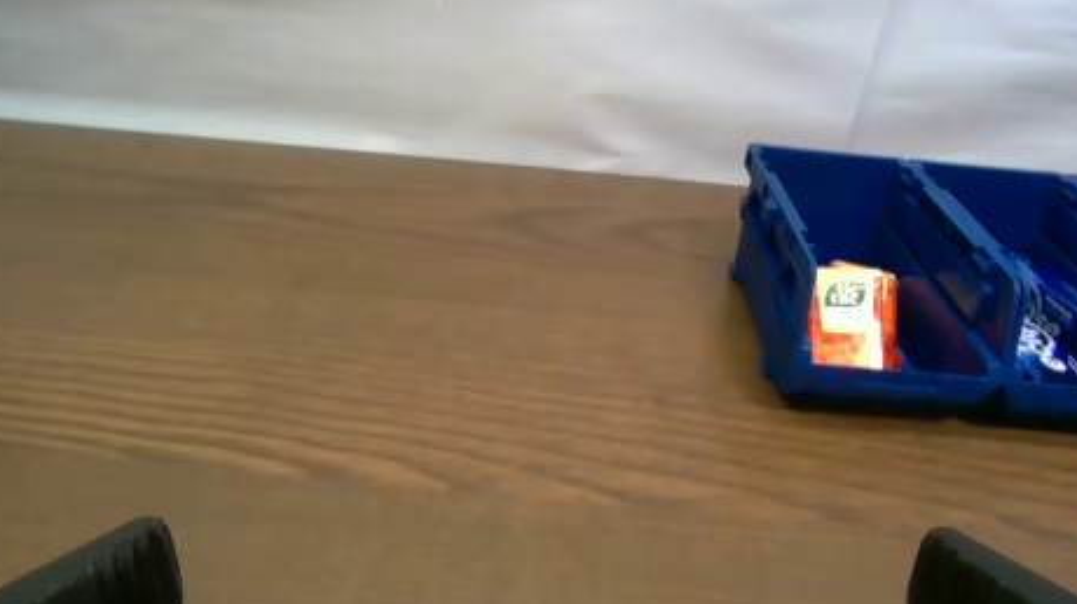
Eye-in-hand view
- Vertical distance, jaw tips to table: 16.2 cm
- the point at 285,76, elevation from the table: 6.0 cm
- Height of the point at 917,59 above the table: 11.7 cm
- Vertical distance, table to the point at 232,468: 0.0 cm
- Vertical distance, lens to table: 24.4 cm
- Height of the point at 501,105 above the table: 5.4 cm
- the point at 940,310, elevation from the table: 4.3 cm
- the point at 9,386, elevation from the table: 0.0 cm
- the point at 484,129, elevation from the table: 3.4 cm
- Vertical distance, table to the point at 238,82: 5.2 cm
